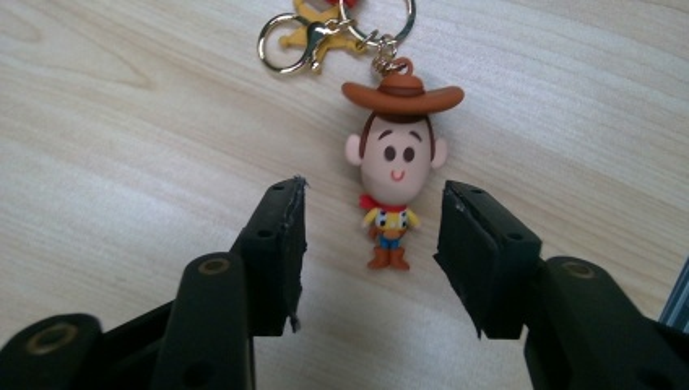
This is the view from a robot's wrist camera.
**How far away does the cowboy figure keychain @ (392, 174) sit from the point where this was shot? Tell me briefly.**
Looks like 122 mm.

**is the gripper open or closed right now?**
it's open

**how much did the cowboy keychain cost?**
i can't tell what it cost from the photo.

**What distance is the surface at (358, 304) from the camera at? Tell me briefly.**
Looks like 145 mm.

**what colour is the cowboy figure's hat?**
the hat is brown.

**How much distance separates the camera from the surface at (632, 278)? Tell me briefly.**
141 mm, roughly.

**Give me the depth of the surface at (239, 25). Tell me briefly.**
Maybe 139 mm.

